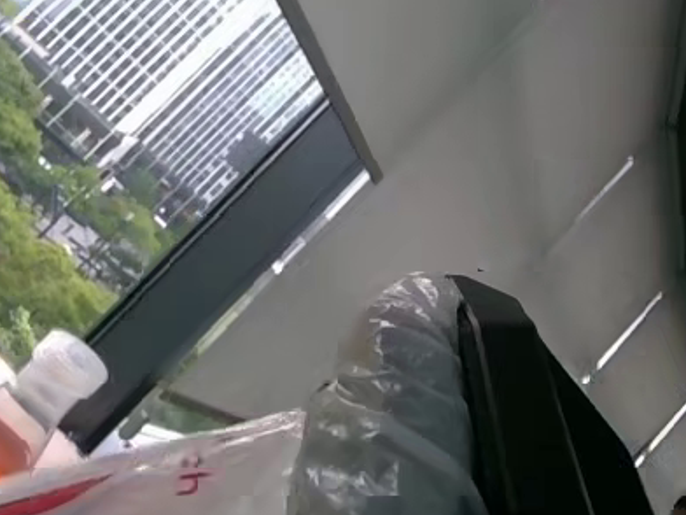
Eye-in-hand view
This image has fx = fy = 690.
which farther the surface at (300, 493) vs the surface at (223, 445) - The surface at (223, 445).
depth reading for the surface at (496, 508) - 8.0 cm.
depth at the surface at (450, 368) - 8.7 cm.
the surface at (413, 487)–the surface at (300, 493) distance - 1.3 cm.
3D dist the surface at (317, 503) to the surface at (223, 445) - 6.5 cm.
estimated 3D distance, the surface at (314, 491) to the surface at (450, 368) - 2.2 cm.
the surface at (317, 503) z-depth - 8.2 cm.
